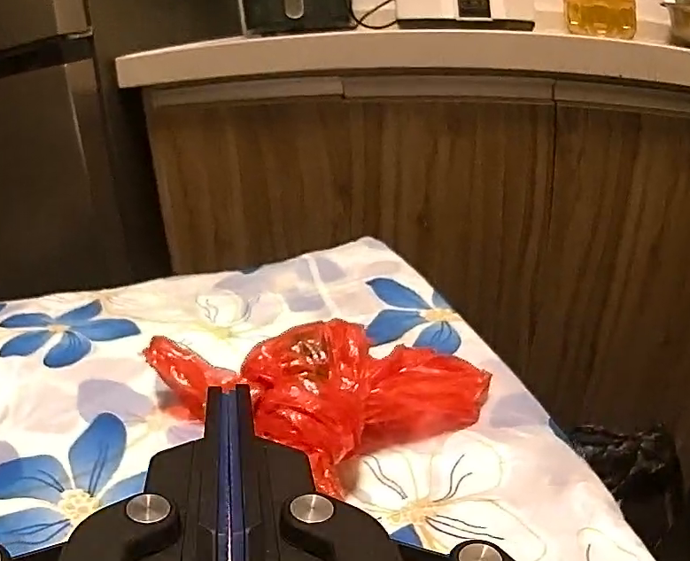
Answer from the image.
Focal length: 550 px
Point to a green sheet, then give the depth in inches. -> No green sheet visible
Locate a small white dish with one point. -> Not in this picture
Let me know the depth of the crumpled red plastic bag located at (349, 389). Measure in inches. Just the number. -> 8.1
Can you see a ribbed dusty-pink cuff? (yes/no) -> No
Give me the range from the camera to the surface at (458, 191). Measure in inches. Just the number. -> 29.3
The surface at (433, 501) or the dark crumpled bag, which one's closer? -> surface at (433, 501)
